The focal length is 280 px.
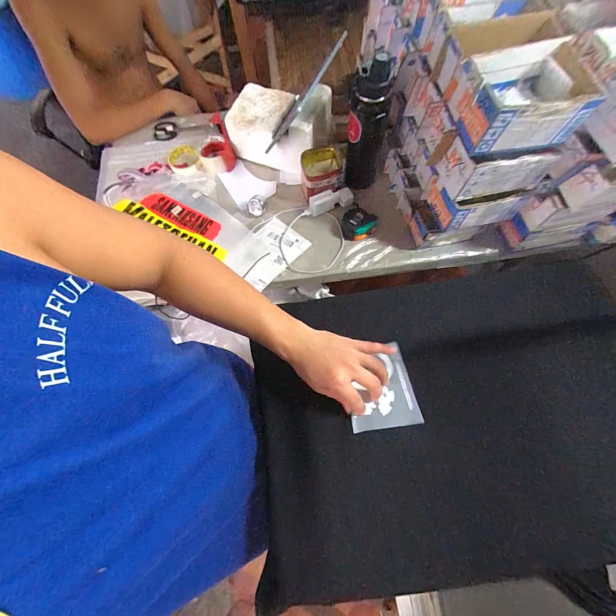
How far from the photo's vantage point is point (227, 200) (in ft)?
2.52

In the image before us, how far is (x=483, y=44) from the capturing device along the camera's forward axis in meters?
0.47

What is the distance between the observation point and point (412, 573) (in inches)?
15.08

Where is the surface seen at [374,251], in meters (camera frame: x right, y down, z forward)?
(0.163, -0.139, 0.684)

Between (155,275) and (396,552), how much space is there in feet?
1.66

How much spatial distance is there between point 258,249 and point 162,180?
402 millimetres

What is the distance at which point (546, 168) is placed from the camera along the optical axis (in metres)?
0.48

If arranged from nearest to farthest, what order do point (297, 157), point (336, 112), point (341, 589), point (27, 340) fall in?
point (27, 340)
point (341, 589)
point (297, 157)
point (336, 112)

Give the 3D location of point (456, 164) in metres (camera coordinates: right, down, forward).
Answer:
(0.265, -0.255, 0.499)

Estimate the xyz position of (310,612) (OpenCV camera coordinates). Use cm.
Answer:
(1.0, 116.2, 106.6)

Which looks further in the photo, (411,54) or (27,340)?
(411,54)

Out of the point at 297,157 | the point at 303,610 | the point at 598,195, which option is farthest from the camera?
the point at 303,610

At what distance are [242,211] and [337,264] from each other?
0.980 feet

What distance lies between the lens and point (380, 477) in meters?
0.46

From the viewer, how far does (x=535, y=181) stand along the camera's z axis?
20.08 inches

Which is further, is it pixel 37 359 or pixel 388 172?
pixel 388 172

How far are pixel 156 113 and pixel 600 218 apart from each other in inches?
49.64

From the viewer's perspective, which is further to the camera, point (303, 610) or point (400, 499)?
point (303, 610)

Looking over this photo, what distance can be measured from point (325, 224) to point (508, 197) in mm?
385

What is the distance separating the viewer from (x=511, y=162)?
45.5 centimetres

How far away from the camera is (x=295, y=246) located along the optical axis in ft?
2.28

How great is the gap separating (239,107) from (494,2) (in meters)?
0.55

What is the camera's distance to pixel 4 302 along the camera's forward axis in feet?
0.51
